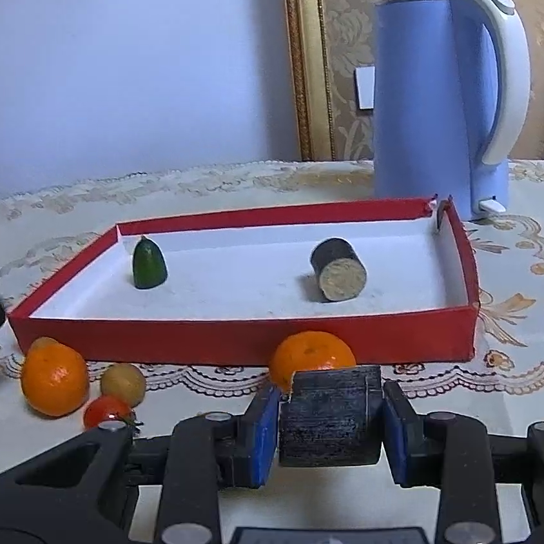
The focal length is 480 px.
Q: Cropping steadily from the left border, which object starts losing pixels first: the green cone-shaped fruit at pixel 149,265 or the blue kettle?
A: the green cone-shaped fruit
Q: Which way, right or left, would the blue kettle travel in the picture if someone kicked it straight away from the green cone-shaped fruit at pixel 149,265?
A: right
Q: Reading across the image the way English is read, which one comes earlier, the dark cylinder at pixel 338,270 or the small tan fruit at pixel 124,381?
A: the small tan fruit
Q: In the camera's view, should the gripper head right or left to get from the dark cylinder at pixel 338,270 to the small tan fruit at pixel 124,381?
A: left
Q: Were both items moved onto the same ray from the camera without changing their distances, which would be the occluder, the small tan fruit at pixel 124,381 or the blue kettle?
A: the small tan fruit
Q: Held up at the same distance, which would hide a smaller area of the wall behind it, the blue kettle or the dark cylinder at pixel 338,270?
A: the dark cylinder
